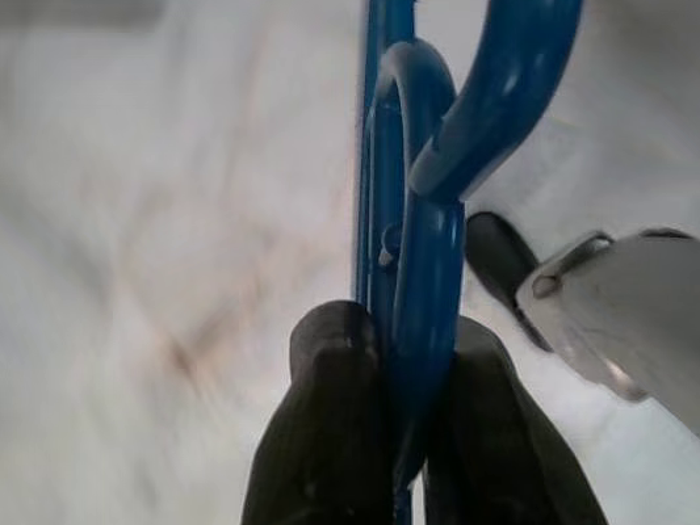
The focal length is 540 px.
(1) Tell me how far into the scene pixel (40, 113) sits, measured from the camera. (Unit: millimeters)
Solution: The camera sees pixel (40, 113) at a depth of 784 millimeters.
(2) is pixel (8, 244) closer than 1000 millimeters to the camera
Write 1 for yes and 0 for no.
Solution: 1
(3) So how far away from us is pixel (457, 299) in this picture? (Unit: millimeters)
Solution: From the viewpoint of this photo, pixel (457, 299) is 72 millimeters away.
(4) Which object has the greater depth, pixel (489, 357) or pixel (656, 374)?
Solution: Comparing pixel (656, 374) and pixel (489, 357), the more distant object is pixel (656, 374).
